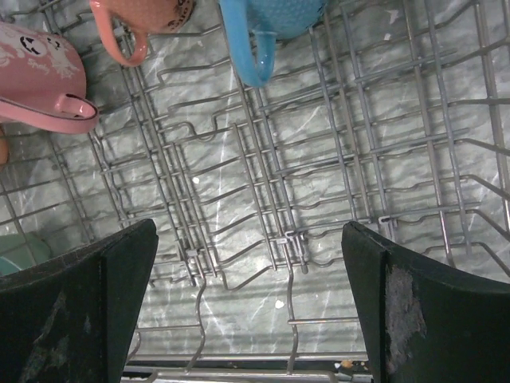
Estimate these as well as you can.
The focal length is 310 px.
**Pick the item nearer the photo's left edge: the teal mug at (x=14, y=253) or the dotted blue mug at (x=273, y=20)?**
The teal mug.

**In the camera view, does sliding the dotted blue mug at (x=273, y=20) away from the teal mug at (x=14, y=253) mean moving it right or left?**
Right.

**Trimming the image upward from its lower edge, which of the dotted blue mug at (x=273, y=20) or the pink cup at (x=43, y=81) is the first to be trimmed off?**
The pink cup.

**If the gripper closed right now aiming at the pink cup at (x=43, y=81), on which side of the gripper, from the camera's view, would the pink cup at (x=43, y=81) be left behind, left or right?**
Left.

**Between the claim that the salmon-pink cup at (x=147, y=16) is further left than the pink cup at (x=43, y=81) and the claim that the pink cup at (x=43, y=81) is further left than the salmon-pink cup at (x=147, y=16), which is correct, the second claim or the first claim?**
The second claim.

